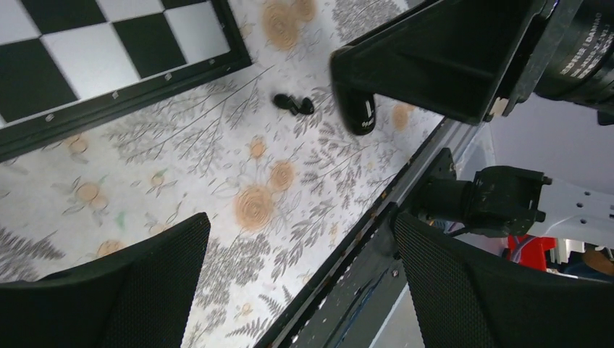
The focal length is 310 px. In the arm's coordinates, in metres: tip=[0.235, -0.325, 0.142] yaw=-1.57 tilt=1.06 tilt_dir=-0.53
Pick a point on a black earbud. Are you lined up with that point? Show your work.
Black earbud: at (284, 101)
Going straight down, the gripper lands at: (193, 197)
Gap right in the picture ≈ 0.082 m
Gap up in the picture ≈ 0.085 m
Picture right, in the arm's axes = (cos(yaw), sin(yaw)) = (cos(-1.57), sin(-1.57)) = (0.001, -1.000)
Picture up, in the arm's axes = (-sin(yaw), cos(yaw)) = (1.000, 0.001)
Move = gap right × picture right + gap up × picture up = 0.082 × (0.001, -1.000) + 0.085 × (1.000, 0.001) = (0.085, -0.082) m
New position = tip + move = (0.235, -0.325) + (0.085, -0.082) = (0.320, -0.407) m
Length of the move = √(0.085² + (-0.082)²) = 0.118 m
Lined up (within 0.02 m)? 0.118 ≥ 0.02, so no
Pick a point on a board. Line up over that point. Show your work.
Board: at (98, 56)
Going straight down, the gripper lands at: (193, 197)
Gap right in the picture ≈ -0.067 m
Gap up in the picture ≈ 0.088 m
Picture right, in the arm's axes = (cos(yaw), sin(yaw)) = (cos(-1.57), sin(-1.57)) = (0.001, -1.000)
Picture up, in the arm's axes = (-sin(yaw), cos(yaw)) = (1.000, 0.001)
Move = gap right × picture right + gap up × picture up = -0.067 × (0.001, -1.000) + 0.088 × (1.000, 0.001) = (0.088, 0.067) m
New position = tip + move = (0.235, -0.325) + (0.088, 0.067) = (0.323, -0.258) m
Length of the move = √(0.088² + 0.067²) = 0.111 m
Lined up already (within 0.02 m)? 0.111 ≥ 0.02, so no
